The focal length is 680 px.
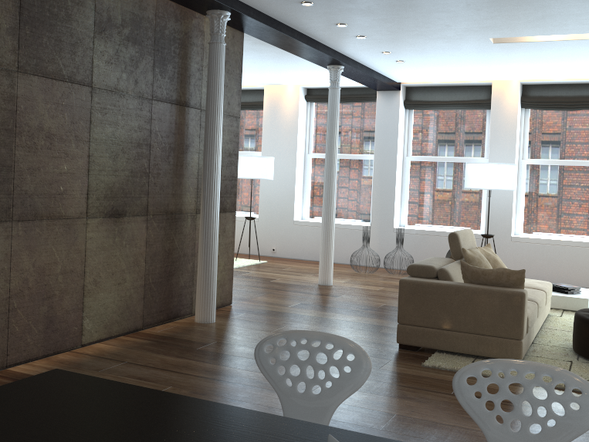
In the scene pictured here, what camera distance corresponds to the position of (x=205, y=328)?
244 inches

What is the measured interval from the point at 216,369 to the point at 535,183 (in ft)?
23.7

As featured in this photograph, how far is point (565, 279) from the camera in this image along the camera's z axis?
10047 millimetres

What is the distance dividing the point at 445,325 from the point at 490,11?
2901 millimetres

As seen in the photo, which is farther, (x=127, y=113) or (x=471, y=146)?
(x=471, y=146)

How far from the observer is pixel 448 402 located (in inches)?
173

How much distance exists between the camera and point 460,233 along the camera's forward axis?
21.7 ft

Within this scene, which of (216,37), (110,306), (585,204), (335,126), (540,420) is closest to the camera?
(540,420)

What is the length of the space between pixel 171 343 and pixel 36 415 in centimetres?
385

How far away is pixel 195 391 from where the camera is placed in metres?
4.37

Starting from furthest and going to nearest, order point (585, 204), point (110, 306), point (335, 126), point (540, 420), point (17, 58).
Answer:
point (585, 204) → point (335, 126) → point (110, 306) → point (17, 58) → point (540, 420)

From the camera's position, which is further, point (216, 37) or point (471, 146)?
point (471, 146)

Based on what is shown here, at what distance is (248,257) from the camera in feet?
39.0

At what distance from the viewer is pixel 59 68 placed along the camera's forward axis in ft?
16.0

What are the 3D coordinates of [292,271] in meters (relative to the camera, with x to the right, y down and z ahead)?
(-0.04, 0.76, 10.24)

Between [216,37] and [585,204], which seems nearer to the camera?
[216,37]

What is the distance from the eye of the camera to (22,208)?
184 inches

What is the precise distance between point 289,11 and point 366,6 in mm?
789

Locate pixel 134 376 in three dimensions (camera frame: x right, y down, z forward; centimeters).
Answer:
(-107, 104, 461)

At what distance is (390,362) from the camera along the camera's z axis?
5293mm

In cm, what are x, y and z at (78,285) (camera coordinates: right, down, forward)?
(-164, 49, 521)

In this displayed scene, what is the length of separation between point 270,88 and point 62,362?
796cm

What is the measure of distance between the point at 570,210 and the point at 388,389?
22.3 feet
